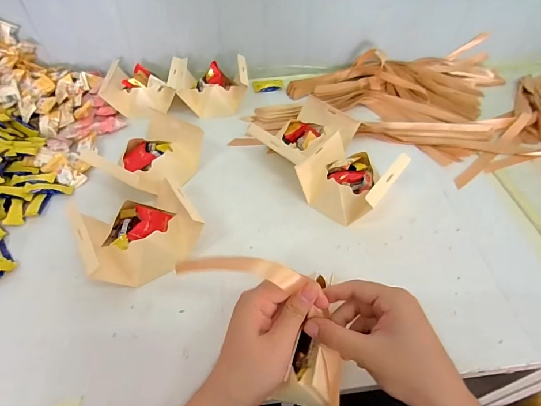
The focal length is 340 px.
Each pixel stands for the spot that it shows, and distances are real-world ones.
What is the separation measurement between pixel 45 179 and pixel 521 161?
0.840 meters

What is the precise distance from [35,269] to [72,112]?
0.350 meters

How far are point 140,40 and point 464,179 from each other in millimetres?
716

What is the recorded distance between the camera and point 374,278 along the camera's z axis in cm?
47.2

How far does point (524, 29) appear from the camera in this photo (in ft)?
2.550

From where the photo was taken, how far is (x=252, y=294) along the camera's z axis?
1.080 feet

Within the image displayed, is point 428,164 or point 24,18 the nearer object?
point 428,164

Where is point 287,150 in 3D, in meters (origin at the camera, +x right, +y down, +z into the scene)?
(0.028, -0.084, 0.547)

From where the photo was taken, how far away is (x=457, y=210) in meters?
0.543

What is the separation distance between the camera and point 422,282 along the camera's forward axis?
0.467 m

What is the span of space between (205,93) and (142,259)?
398 millimetres

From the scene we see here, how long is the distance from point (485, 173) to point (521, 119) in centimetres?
16.3

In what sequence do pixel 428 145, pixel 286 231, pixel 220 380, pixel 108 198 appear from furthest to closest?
pixel 428 145
pixel 108 198
pixel 286 231
pixel 220 380

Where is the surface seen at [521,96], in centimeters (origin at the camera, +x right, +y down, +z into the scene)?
(56.8, -24.2, 74.9)

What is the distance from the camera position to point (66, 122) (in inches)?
26.92

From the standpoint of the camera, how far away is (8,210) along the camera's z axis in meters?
0.540

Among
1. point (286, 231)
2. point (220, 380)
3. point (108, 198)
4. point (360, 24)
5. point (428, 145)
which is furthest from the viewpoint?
point (360, 24)

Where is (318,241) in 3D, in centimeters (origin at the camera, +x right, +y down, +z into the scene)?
(7.3, 5.7, 50.5)

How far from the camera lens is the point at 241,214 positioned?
1.793 feet

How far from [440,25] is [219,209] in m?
0.684

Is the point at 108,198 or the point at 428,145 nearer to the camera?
the point at 108,198

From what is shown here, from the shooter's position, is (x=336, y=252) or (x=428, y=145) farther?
(x=428, y=145)

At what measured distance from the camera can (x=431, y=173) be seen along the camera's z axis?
1.957 ft
